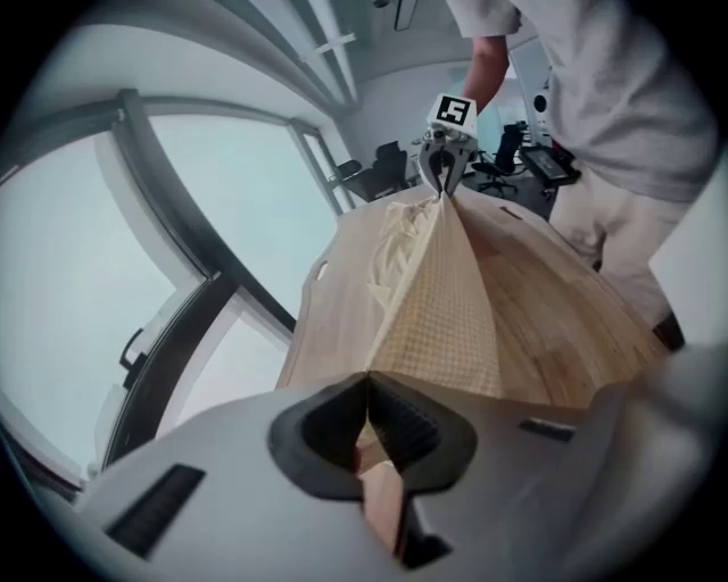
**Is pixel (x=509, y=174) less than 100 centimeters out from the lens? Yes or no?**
No.

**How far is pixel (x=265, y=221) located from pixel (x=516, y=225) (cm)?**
114.8

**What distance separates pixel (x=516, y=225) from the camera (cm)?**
36.4

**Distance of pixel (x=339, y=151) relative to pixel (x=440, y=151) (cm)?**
275.1

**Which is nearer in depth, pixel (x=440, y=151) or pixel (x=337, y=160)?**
pixel (x=440, y=151)

